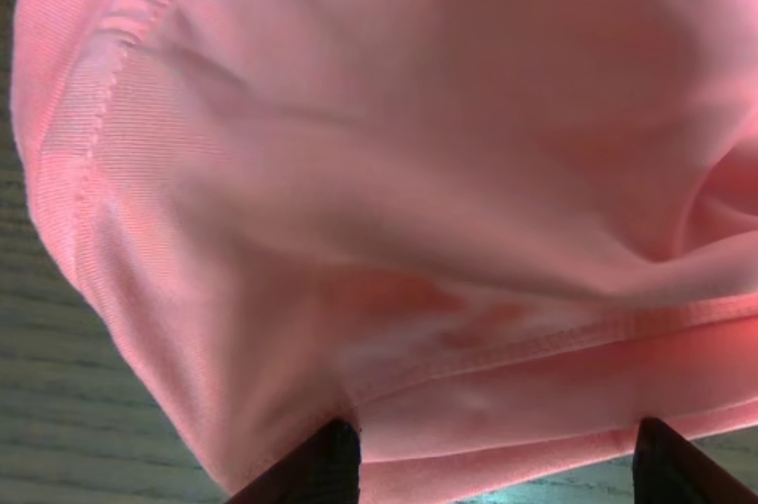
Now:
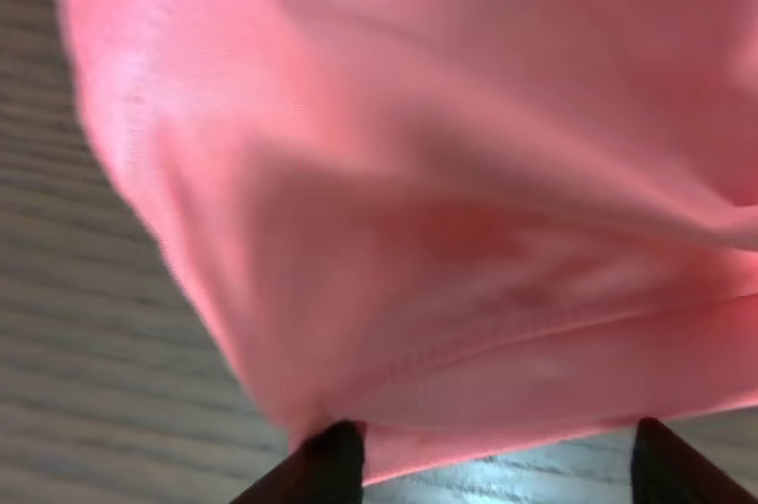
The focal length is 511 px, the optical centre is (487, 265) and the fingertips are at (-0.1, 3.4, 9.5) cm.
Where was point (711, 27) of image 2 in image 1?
[618, 93]
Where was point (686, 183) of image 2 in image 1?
[602, 243]
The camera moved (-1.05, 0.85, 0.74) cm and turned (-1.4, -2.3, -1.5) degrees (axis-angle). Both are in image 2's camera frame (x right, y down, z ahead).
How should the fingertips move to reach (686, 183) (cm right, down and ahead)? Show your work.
Same point in image 1: (602, 243)
Lens distortion: small
Corrected for the turn = (602, 243) rotated by (1.4, 2.3, 1.5) degrees = (625, 234)
Disparity in x = 625 - 686 = -61 px
Pixels from centre = 625 - 487 = 138 px
Depth = (focal length × move right - pixels from centre × move ahead) / disparity = (511 × (-1.05) - 138 × 0.74) / (-61) = (-536.55 - 102.12) / (-61) = -638.67 / (-61) = 10.5 cm
Right of the camera = (x - centre x) × depth / focal length = (686 - 487) × 10.5 / 511 = 4.1 cm
Down from the camera = (y - centre y) × depth / focal length = (183 - 265) × 10.5 / 511 = -1.7 cm
From the fingertips = (right, down, depth) - fingertips = (4.1, -1.7, 10.5) - (-0.1, 3.4, 9.5) = (4.2, -5.1, 1.0) cm
Between the fingers? no
